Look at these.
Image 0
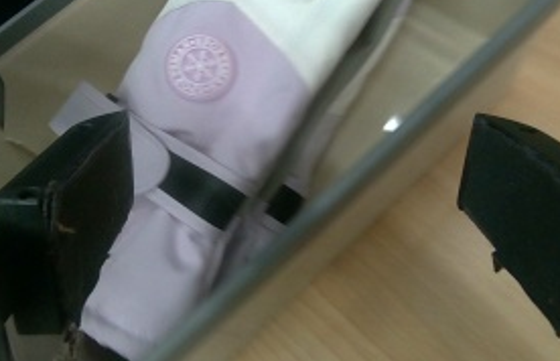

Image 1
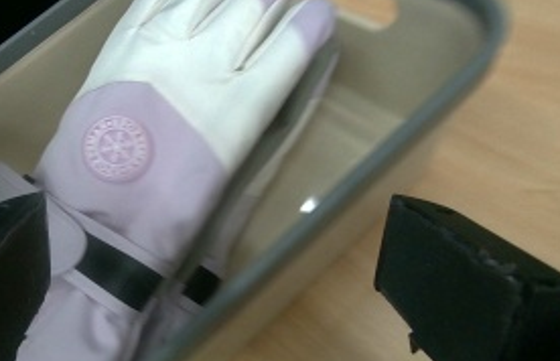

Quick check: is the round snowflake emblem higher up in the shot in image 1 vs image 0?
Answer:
no
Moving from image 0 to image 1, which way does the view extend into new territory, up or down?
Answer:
up
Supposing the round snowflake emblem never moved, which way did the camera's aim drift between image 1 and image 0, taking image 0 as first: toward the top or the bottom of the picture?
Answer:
the top
